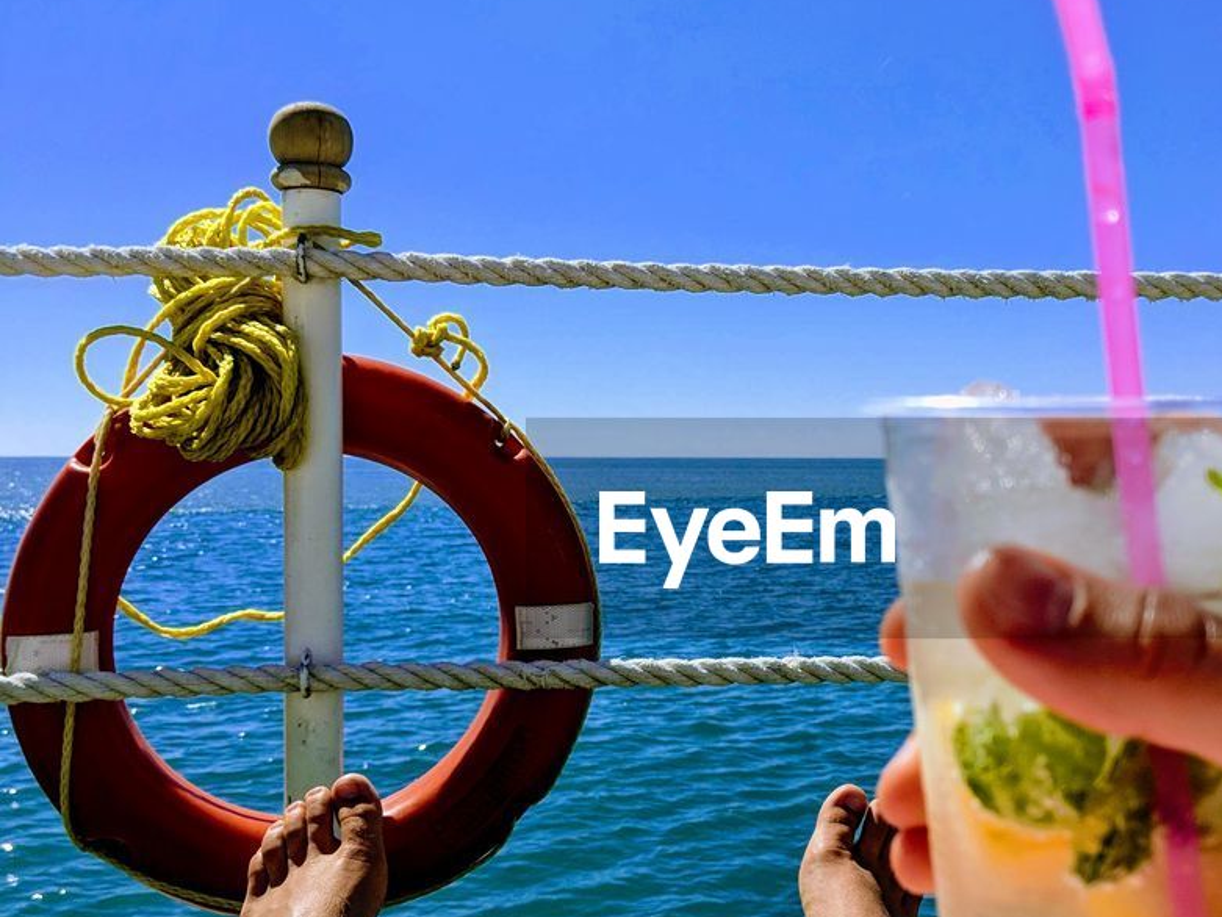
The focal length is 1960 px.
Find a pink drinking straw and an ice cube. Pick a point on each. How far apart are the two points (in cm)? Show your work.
Pink drinking straw: pixel (1122, 346), depth: about 31.7 cm
Ice cube: pixel (1199, 504), depth: about 30.2 cm
Gap across the image: about 2.7 cm
Depth gap = 31.7 - 30.2 = 1.5 cm
Straight-line distance = sqrt(gap across the image^2 + depth gap^2) = sqrt(2.7^2 + 1.5^2) = 3.1 cm
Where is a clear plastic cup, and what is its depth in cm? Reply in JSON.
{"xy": [1080, 786], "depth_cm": 30.6}
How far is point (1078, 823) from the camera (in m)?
0.31
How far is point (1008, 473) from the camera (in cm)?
30.6
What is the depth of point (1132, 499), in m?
0.30
